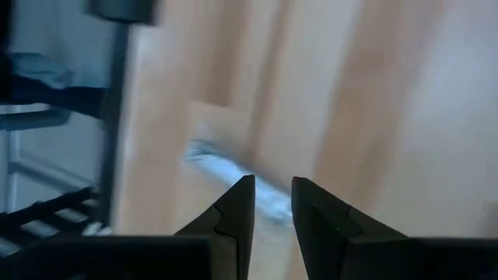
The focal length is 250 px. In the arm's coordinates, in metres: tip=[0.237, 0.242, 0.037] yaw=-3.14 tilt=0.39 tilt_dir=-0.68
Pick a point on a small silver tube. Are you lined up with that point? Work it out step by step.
Small silver tube: pixel (226, 169)
Going straight down, the gripper lands at: (290, 162)
Offset right in the image: about -0.042 m
Offset up in the image: about -0.007 m
Image right, in the arm's axes = (cos(yaw), sin(yaw)) = (cos(-3.14), sin(-3.14)) = (-1.000, -0.002)
Image up, in the arm's axes = (-sin(yaw), cos(yaw)) = (0.002, -1.000)
Move = offset right * image right + offset up * image up = -0.042 * (-1.000, -0.002) + (-0.007) * (0.002, -1.000) = (0.042, 0.007) m
New position = tip + move = (0.237, 0.242) + (0.042, 0.007) = (0.279, 0.249) m
Length of the move = sqrt(0.042^2 + 0.007^2) = 0.043 m
Lined up (within 0.02 m)? 0.043 >= 0.02, so no
